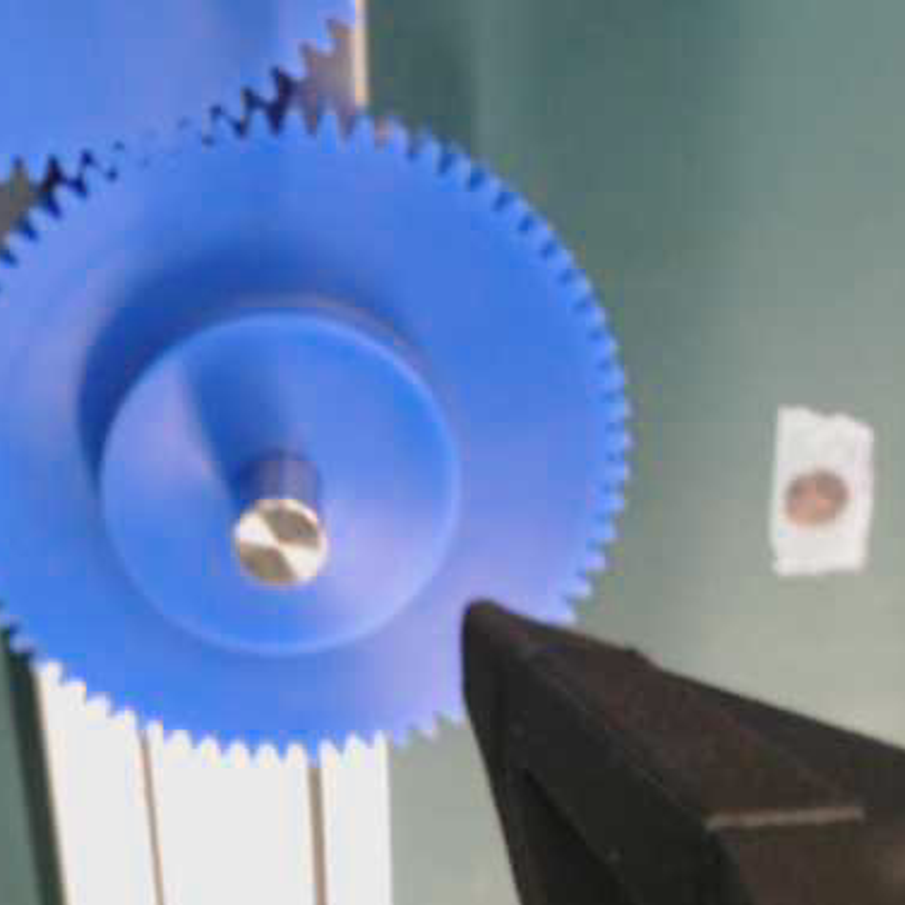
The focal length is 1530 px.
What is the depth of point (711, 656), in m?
0.30
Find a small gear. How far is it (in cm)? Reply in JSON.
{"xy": [286, 385], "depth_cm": 21.1}
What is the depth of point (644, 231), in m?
0.27
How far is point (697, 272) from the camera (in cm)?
26.8
